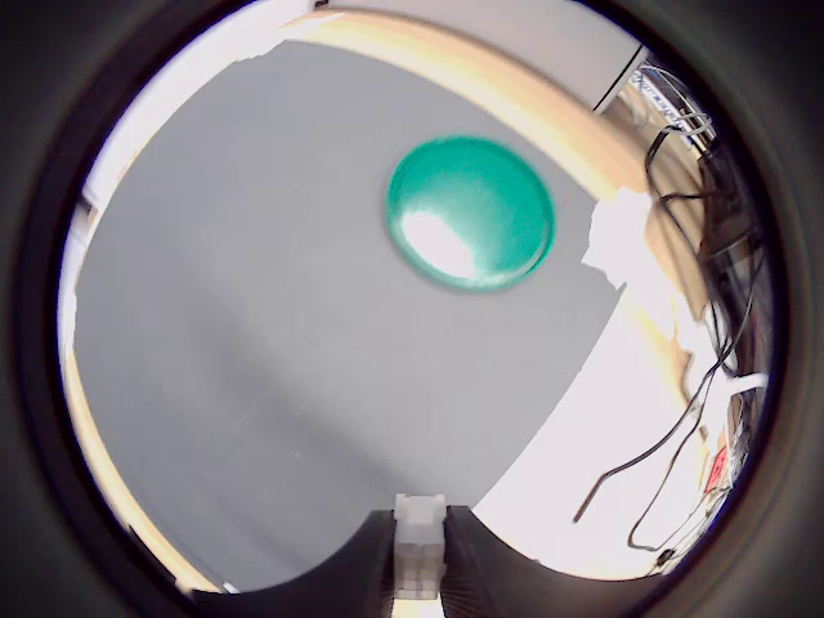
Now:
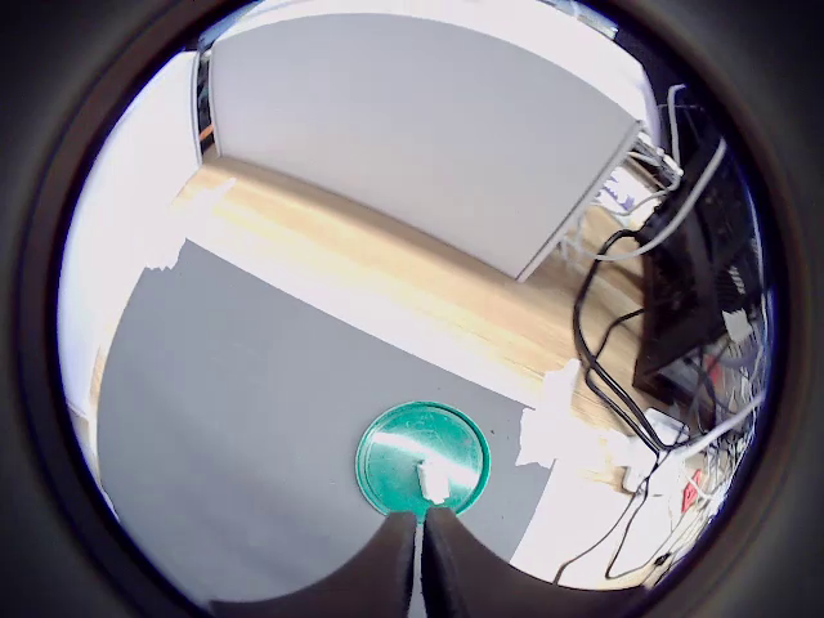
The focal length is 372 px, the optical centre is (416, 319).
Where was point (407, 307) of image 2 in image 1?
[488, 84]
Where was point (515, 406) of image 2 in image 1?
[588, 197]
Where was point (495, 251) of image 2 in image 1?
[574, 80]
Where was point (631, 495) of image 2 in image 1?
[687, 403]
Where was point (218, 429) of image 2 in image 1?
[245, 149]
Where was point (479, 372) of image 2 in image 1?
[553, 151]
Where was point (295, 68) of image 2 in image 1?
out of view
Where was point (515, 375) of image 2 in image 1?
[590, 171]
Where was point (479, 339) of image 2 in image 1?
[556, 128]
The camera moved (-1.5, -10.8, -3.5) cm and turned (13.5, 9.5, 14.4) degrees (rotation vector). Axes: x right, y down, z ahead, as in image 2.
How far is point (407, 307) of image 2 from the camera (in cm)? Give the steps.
Same point in image 1: (488, 84)
Lens distortion: too large to triangulate
Estimated depth ≈ 26.0 cm
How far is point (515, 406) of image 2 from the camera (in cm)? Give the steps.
Same point in image 1: (588, 197)
Lens distortion: too large to triangulate
Estimated depth ≈ 24.5 cm
